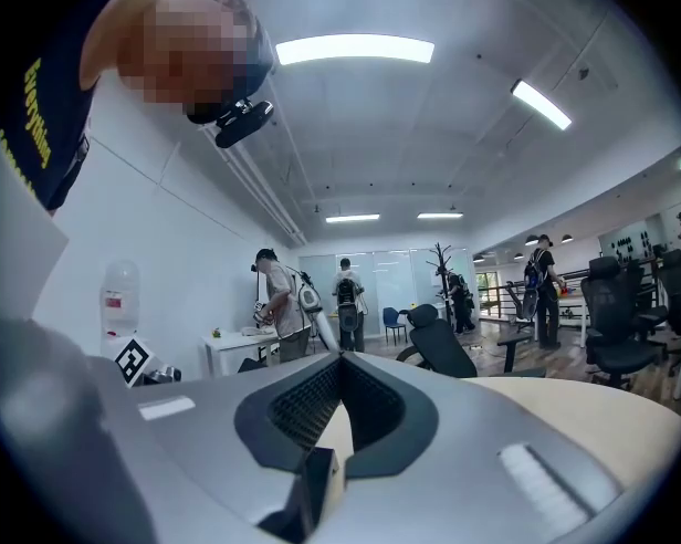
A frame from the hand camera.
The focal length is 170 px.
Prompt: Roughly how much farther back than pixel (276, 206) is pixel (289, 247)?
Response: 2.12 m

Prompt: Roughly how much farther back than pixel (262, 150) is pixel (324, 166)?
Response: 0.68 m

Prompt: Roughly how much farther back than pixel (237, 173) is pixel (284, 129)?
Response: 0.34 m

Prompt: How far do you reckon pixel (324, 166) is from pixel (289, 247)?
Response: 2.57 m

Prompt: Tell me the distance from the viewpoint to pixel (231, 300).
Response: 2.21 m

Prompt: Between pixel (284, 129) and pixel (262, 150), how far is it?
Response: 0.56 m

